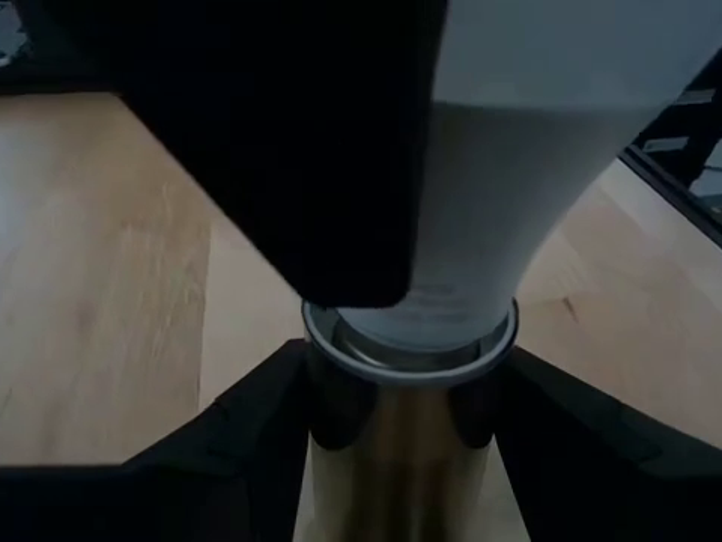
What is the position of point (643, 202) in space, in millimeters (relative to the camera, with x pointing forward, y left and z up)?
(277, -160, 39)

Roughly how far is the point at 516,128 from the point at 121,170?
0.932 feet

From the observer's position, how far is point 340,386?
79 millimetres

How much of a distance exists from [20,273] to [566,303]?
0.242 metres

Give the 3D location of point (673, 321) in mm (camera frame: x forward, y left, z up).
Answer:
(208, -133, -22)

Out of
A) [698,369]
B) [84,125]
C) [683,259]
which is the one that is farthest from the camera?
[84,125]

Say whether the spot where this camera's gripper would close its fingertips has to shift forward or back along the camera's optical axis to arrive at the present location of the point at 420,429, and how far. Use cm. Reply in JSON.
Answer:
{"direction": "back", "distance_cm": 3.0}

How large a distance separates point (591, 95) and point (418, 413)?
52mm

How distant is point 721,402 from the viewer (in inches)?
7.00

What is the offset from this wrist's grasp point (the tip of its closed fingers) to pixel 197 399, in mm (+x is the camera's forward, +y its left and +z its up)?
(60, 66, -25)

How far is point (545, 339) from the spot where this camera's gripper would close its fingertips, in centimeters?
11.1

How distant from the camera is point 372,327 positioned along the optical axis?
2.85 inches

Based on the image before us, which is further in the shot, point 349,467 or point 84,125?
point 84,125

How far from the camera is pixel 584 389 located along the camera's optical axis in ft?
0.260

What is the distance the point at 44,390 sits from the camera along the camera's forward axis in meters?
0.170

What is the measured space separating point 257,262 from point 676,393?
177 mm

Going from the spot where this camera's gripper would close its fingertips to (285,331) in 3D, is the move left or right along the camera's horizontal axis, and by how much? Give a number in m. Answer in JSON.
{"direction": "left", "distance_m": 0.039}

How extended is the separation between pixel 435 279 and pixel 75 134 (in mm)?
326

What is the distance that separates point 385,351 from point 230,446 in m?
0.026

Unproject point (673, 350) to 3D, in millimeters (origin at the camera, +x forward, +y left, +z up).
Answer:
(196, -125, -32)

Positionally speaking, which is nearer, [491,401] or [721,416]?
[491,401]

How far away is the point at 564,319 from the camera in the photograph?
20.6cm

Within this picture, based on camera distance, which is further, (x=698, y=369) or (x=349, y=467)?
(x=698, y=369)

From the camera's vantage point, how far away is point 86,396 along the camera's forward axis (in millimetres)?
169

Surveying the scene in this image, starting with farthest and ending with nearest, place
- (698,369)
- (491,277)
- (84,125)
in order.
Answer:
(84,125)
(698,369)
(491,277)

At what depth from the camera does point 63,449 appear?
154 mm

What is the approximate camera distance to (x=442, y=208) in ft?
0.172
